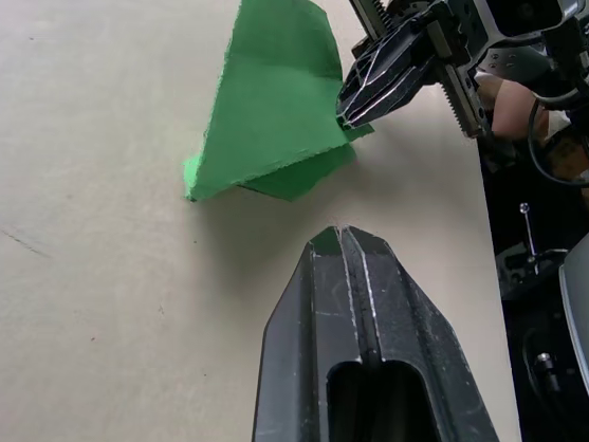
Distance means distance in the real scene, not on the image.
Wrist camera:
Distance of the point at column 197, row 390 relative to the point at column 409, row 342? No need to be exact. -> 0.08 m
What is the depth value of the point at column 16, row 58? No need to be exact. -> 0.15 m
Depth comparison between the point at column 470, row 231 and the point at column 510, row 388: which is farther? -> The point at column 470, row 231
For this image, determine the depth of the point at column 26, row 240. No need to be exact. -> 0.12 m
